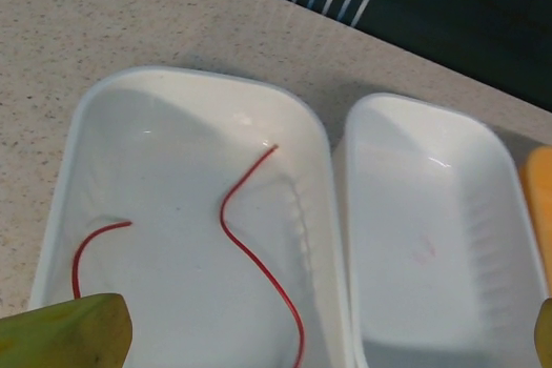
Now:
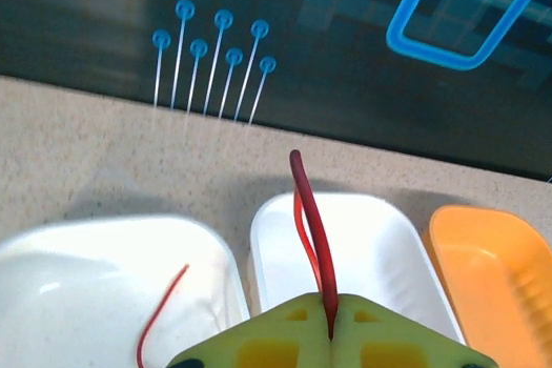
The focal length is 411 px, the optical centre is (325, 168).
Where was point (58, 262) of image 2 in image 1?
[161, 108]
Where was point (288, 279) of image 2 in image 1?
[369, 182]
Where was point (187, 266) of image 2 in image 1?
[276, 146]
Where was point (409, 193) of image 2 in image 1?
[503, 132]
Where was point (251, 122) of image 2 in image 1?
[354, 25]
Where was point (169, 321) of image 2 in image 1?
[252, 191]
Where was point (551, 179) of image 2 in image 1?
out of view
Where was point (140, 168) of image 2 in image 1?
[241, 45]
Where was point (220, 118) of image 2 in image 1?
[323, 14]
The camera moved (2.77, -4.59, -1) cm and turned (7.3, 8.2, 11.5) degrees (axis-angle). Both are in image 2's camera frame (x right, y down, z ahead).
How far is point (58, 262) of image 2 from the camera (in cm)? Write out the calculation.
In image 1: (161, 108)
Lens distortion: small
Corrected for the turn = (161, 108) rotated by (-7.3, -8.2, -11.5) degrees = (85, 200)
Shift in y = 200 - 262 = -62 px
Pixels from centre = 200 - 168 = 32 px
Depth = (focal length * move down - pixels from centre * move ahead) / shift = (411 * (-4.59) - 32 * (-1)) / (-62) = (-1886.49 - (-32)) / (-62) = -1854.49 / (-62) = 29.9 cm
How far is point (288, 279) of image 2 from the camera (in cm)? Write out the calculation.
In image 1: (369, 182)
Lens distortion: small
Corrected for the turn = (369, 182) rotated by (-7.3, -8.2, -11.5) degrees = (318, 231)
Shift in y = 231 - 279 = -48 px
Pixels from centre = 231 - 168 = 63 px
Depth = (focal length * move down - pixels from centre * move ahead) / shift = (411 * (-4.59) - 63 * (-1)) / (-48) = (-1886.49 - (-63)) / (-48) = -1823.49 / (-48) = 38.0 cm
